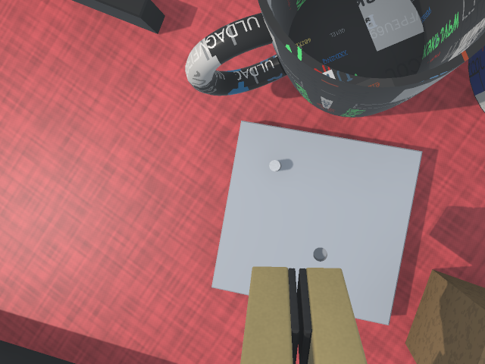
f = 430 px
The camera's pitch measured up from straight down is 9°.
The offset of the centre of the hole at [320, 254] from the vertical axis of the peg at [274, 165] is 4.4 cm.
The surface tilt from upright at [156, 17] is 0°.
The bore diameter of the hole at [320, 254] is 0.6 cm.
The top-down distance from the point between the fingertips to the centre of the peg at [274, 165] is 3.6 cm.
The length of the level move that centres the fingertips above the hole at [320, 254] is 1.0 cm.
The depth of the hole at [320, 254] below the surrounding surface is 0.6 cm.
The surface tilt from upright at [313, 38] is 90°.
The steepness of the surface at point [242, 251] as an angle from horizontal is 0°.
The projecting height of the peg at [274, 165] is 0.7 cm.
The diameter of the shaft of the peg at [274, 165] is 0.5 cm.
